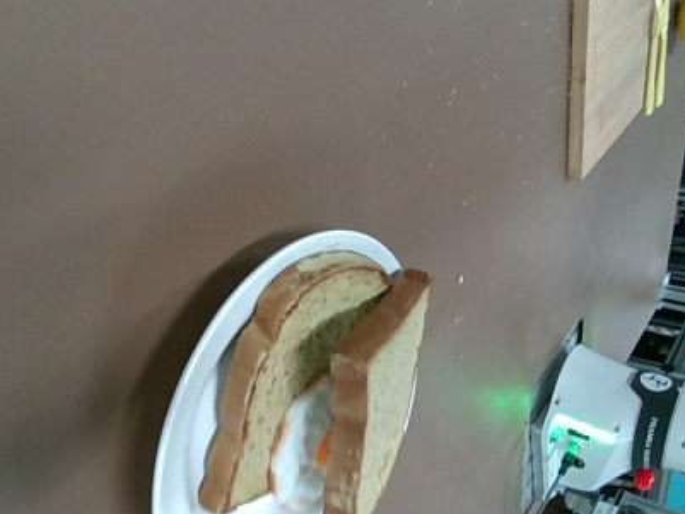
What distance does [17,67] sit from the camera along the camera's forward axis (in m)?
0.237

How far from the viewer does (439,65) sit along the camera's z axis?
482mm

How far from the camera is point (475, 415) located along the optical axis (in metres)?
0.684

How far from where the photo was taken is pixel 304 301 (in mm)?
329

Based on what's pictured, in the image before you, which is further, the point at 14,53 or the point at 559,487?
the point at 559,487

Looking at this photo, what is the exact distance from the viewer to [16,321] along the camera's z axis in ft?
0.823

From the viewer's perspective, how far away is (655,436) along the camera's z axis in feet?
2.669

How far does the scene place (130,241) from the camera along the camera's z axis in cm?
28.9

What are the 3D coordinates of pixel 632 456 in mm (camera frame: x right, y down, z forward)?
(372, 256, 833)

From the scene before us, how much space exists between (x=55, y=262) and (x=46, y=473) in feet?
0.300

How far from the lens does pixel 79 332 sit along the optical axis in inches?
10.81

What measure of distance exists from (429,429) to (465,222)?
0.189m

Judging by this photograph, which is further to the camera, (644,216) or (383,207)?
(644,216)

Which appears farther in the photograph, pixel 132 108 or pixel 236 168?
pixel 236 168

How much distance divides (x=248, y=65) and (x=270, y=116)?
0.029 m

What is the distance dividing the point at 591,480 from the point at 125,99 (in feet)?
2.715

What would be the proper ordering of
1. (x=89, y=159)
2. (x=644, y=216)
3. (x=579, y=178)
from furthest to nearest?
(x=644, y=216)
(x=579, y=178)
(x=89, y=159)

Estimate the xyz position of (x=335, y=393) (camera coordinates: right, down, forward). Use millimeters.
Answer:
(-3, 69, 331)

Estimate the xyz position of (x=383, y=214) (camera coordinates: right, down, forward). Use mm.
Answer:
(28, -29, 457)

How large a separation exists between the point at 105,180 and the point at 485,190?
389 millimetres

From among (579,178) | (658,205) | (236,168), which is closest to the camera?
(236,168)

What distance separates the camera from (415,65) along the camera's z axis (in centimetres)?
45.6

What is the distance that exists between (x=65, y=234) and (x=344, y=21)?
206mm
